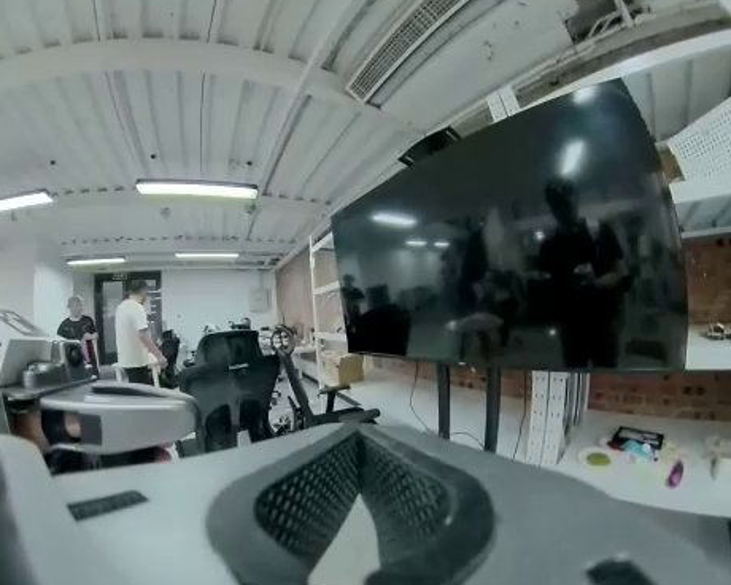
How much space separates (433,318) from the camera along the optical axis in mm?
798

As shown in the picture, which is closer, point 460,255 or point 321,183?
point 460,255

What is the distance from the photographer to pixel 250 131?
6.084 ft

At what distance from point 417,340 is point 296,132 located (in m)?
2.179

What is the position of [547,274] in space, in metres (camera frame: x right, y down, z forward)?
(0.455, -0.053, 0.522)

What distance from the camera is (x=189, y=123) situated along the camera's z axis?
155.0 cm

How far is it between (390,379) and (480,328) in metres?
1.462

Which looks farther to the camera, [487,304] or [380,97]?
[380,97]

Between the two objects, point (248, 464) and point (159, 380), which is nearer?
point (248, 464)

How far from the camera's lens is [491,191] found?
0.620m

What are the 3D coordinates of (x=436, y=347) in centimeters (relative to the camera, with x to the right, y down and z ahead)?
(24.2, 18.6, 78.9)

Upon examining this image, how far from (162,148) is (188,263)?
327.1 cm

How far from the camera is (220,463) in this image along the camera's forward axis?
0.189 ft

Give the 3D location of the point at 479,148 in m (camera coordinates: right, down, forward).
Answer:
(0.338, -0.436, 0.633)

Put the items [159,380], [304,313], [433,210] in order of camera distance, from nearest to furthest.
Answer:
[433,210] < [159,380] < [304,313]

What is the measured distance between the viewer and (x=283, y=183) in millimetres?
2823

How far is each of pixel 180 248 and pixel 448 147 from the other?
477.9 centimetres

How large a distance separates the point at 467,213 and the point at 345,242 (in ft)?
2.036

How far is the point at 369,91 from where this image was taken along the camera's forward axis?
52.51 inches

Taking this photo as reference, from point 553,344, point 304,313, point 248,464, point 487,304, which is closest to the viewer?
point 248,464

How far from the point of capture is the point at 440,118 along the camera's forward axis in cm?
156.8

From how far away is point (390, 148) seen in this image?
235.3 cm

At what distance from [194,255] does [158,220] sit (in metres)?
0.994
